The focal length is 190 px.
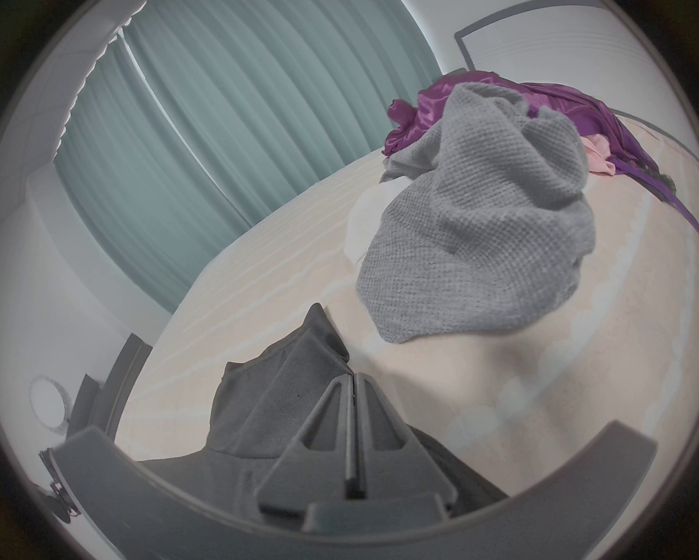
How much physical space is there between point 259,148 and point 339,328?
1314 millimetres

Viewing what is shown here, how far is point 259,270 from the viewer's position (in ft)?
1.17

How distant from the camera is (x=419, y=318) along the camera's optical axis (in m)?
0.10

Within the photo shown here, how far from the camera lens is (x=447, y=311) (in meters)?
0.09

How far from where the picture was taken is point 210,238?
1289mm

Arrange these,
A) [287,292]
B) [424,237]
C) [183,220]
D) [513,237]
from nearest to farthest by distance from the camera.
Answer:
[513,237] → [424,237] → [287,292] → [183,220]

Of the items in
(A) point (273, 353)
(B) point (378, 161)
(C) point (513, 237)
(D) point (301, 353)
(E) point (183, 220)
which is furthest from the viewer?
(E) point (183, 220)

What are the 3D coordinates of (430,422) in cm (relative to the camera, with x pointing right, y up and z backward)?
(4.3, -7.5, -8.0)

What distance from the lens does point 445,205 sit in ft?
0.31

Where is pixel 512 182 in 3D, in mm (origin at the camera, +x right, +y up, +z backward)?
(91, 54, -77)

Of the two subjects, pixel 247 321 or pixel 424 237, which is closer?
pixel 424 237

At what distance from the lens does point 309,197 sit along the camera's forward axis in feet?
2.09

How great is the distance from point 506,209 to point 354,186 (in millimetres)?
418

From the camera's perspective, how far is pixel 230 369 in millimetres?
172

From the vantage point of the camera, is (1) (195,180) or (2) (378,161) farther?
(1) (195,180)

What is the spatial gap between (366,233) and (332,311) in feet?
0.27

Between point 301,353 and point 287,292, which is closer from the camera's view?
point 301,353

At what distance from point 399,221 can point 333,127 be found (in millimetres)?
1240

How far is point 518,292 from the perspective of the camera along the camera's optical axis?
68 millimetres

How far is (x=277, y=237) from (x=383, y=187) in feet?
1.13

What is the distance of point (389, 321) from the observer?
0.11 metres

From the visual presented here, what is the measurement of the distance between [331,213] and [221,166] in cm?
121.0

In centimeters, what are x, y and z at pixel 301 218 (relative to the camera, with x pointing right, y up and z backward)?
(-12.2, 15.8, -46.9)
